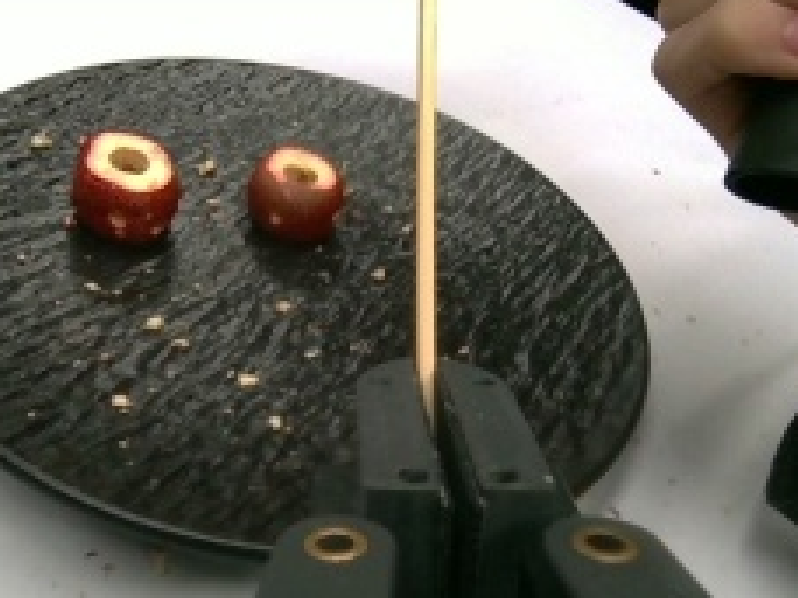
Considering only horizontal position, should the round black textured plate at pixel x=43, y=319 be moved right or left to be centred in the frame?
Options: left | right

right

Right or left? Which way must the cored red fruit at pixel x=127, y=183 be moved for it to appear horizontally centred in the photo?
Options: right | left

right

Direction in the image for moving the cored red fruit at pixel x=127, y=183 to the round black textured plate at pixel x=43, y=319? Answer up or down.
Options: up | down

down

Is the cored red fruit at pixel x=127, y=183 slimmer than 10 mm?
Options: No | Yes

No

